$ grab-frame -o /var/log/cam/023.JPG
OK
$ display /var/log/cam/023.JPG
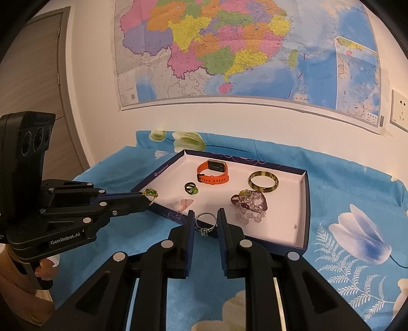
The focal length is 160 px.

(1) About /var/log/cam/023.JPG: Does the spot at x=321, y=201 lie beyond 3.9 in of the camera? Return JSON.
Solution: {"answer": true}
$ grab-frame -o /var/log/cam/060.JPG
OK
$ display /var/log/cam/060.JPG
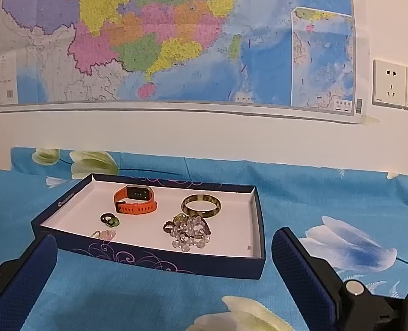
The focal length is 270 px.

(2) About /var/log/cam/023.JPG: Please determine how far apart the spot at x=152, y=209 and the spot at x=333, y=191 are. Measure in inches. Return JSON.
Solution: {"answer_in": 14.0}
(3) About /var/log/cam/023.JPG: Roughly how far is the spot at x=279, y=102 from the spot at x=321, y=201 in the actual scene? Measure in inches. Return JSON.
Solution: {"answer_in": 9.3}
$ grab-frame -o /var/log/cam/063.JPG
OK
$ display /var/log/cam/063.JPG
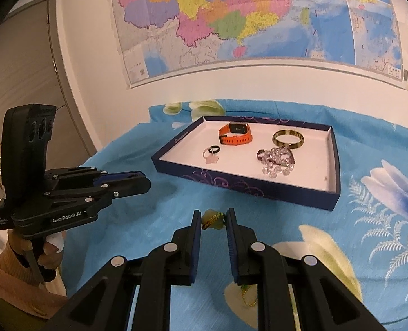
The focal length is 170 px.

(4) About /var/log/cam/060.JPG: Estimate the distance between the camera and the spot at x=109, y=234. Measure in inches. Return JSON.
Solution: {"answer_in": 13.2}
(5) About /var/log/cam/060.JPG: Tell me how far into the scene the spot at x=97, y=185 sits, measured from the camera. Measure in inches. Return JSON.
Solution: {"answer_in": 18.0}
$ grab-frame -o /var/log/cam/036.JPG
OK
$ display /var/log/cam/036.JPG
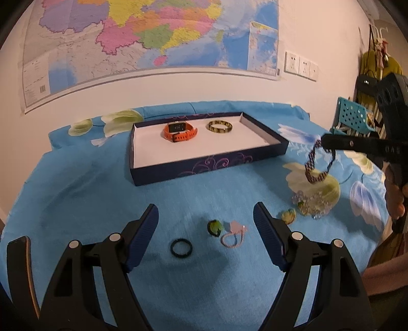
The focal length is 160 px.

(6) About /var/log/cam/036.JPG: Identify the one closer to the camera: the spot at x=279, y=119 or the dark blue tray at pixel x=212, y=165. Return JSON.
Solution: {"answer": "dark blue tray at pixel x=212, y=165"}
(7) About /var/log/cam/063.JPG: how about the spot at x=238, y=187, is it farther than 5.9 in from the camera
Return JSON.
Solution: {"answer": true}
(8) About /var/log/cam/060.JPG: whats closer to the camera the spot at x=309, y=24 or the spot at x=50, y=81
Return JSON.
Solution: {"answer": "spot at x=309, y=24"}
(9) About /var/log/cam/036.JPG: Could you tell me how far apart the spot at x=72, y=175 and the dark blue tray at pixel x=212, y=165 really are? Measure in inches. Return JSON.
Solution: {"answer_in": 10.1}
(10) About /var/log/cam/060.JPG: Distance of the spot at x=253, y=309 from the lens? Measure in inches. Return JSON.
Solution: {"answer_in": 9.1}
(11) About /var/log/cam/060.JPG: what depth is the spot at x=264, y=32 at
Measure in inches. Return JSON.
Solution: {"answer_in": 16.9}
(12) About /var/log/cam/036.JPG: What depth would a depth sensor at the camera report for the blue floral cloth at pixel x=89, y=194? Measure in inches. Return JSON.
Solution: {"answer_in": 7.3}
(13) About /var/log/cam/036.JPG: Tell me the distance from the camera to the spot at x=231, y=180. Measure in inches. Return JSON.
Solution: {"answer_in": 9.1}
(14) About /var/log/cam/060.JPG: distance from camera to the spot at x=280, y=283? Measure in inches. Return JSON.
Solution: {"answer_in": 10.5}
